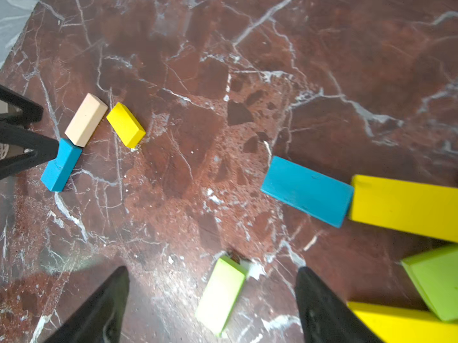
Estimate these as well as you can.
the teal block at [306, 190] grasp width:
3.0 centimetres
